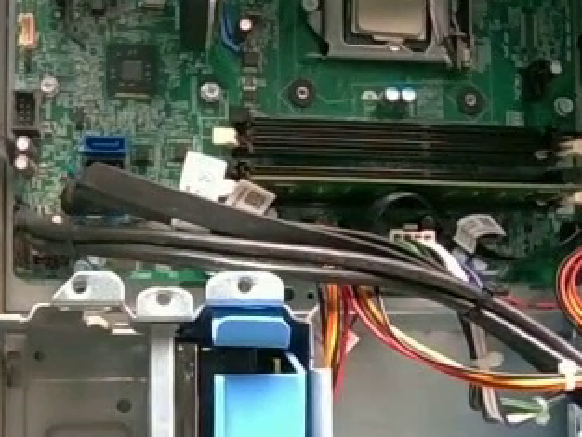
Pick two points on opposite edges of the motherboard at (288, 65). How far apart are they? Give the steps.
True size ≈ 24.4 cm
Edges: (13, 65), (575, 65)
Apparent size = 575 − 13 = 562 px
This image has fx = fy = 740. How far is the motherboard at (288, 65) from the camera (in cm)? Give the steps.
Depth = focal length × true size ÷ apparent size = 740 × 24.4 ÷ 562 = 32.1 cm
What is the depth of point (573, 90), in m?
0.327
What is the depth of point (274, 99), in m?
0.308
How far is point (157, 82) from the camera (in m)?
0.302
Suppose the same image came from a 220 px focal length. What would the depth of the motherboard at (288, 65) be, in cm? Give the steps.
Depth = focal length × true size ÷ apparent size = 220 × 24.4 ÷ 562 = 9.6 cm
